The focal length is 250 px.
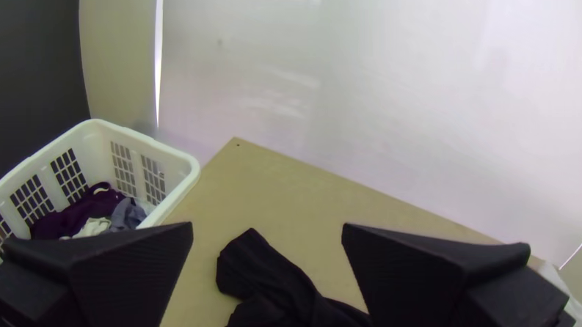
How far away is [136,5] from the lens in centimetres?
59.3

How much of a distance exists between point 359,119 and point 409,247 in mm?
564

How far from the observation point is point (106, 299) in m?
0.04

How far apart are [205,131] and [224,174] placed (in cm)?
34.1

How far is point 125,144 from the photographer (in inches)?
20.19

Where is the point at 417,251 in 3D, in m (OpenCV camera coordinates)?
(0.036, 0.024, 0.061)

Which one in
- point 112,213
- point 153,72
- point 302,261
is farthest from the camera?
point 153,72

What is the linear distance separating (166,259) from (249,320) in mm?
226

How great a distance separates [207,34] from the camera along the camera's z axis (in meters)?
0.59

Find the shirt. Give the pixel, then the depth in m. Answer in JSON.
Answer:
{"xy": [284, 308], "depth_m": 0.270}

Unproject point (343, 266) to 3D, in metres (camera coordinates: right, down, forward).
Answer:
(0.085, 0.162, 0.371)

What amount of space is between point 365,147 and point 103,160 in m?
0.70

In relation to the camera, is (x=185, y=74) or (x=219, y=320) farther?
(x=185, y=74)

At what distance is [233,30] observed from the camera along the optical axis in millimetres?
566

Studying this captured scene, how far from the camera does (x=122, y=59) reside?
2.388ft

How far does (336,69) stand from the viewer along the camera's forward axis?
0.55 metres

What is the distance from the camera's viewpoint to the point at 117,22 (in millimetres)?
647

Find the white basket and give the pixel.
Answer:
(185,171)
